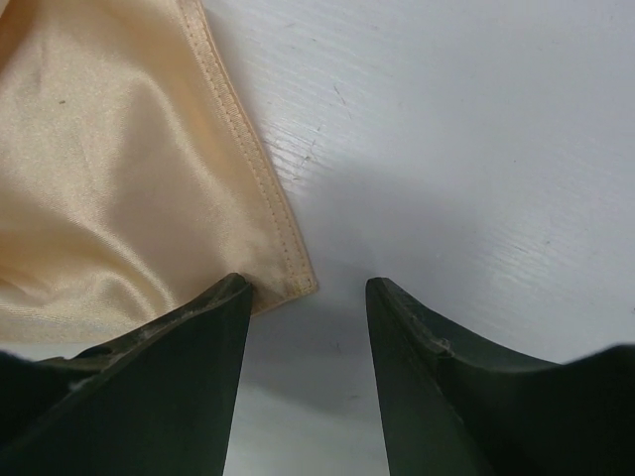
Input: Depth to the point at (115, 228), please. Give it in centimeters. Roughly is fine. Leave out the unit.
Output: 14
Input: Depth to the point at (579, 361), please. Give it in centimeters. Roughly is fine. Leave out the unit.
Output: 4
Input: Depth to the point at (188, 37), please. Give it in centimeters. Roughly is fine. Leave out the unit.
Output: 13
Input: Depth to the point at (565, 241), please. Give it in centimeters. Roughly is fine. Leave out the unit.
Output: 15
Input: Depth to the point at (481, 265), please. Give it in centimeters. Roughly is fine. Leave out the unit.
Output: 15
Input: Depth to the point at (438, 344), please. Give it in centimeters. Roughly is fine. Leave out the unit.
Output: 8
